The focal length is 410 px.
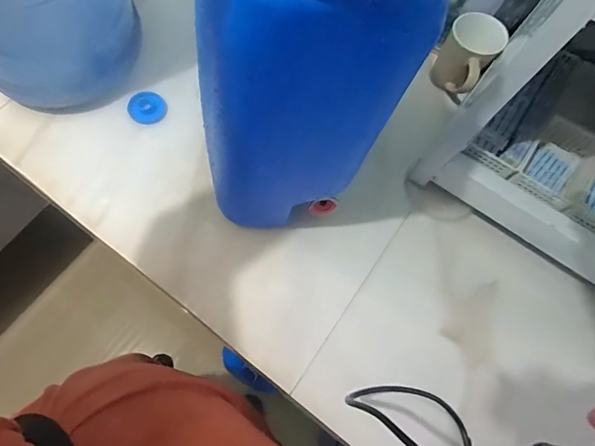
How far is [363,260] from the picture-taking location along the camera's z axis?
594 mm

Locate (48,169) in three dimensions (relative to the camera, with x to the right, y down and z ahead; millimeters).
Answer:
(-375, -81, 576)

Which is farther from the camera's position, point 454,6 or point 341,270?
point 454,6

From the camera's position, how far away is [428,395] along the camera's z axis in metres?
0.522

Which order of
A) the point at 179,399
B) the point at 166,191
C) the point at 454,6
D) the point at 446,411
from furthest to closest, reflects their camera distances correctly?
the point at 454,6 > the point at 166,191 > the point at 446,411 > the point at 179,399

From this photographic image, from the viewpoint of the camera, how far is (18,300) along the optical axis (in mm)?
1194

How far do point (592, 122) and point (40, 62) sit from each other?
80.9 centimetres

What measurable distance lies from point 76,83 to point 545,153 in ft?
2.276

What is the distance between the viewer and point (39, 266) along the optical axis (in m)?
1.173

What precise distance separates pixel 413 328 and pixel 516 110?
1.093 ft

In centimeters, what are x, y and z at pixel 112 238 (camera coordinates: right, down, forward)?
(-25.4, 2.2, 54.1)

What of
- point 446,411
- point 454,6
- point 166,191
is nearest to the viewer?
point 446,411

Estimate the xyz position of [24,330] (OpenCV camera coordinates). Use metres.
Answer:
(-0.887, 0.352, 1.258)

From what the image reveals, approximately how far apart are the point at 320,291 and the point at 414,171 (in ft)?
0.753

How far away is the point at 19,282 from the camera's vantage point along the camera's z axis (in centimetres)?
113.3

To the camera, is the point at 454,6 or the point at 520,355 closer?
the point at 520,355

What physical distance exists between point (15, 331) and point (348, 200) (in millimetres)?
1224

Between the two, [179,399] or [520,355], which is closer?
[179,399]

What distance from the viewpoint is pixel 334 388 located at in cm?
53.5

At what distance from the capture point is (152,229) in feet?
1.844

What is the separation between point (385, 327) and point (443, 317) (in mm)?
77

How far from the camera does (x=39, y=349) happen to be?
1286 millimetres

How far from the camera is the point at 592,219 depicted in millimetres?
572
